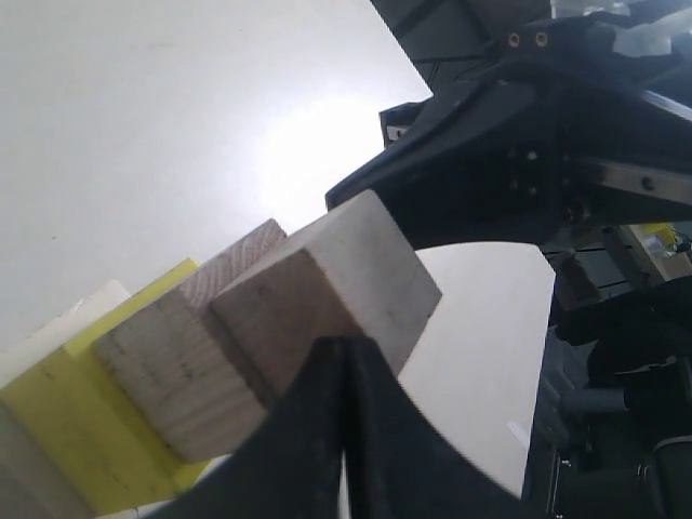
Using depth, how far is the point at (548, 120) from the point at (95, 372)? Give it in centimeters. I'd say 16 centimeters.
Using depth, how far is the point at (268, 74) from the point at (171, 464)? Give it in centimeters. I'd say 45 centimeters.
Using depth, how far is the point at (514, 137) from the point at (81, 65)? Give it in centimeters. I'd say 33 centimeters.
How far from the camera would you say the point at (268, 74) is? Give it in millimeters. Estimated at 547 millimeters.
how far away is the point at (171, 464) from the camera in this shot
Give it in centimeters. Around 17 centimeters.
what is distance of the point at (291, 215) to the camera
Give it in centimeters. I'd estimate 48 centimeters.
